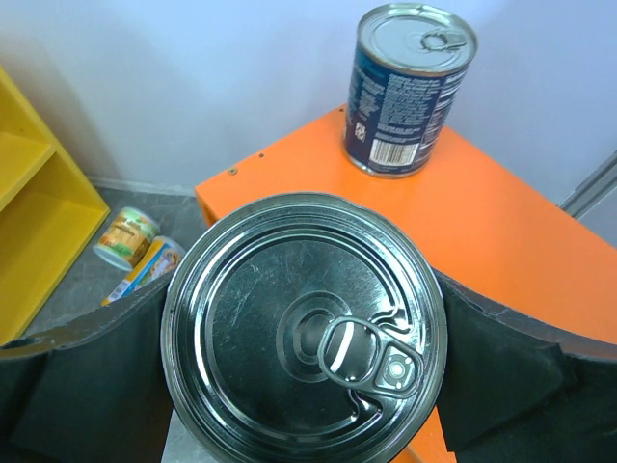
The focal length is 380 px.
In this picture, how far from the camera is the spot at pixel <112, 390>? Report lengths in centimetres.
In this image, the depth of the spot at pixel <112, 390> is roughly 8.2 cm.
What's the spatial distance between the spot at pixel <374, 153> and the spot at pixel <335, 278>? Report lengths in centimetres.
The direct distance between the spot at pixel <374, 153> and the spot at pixel <335, 278> works out to 23.0 cm.
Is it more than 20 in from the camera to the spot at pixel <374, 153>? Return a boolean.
false
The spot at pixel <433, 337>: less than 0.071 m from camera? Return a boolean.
false
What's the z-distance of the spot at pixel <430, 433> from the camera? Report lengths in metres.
From the viewpoint of this photo, the spot at pixel <430, 433> is 0.236 m away.
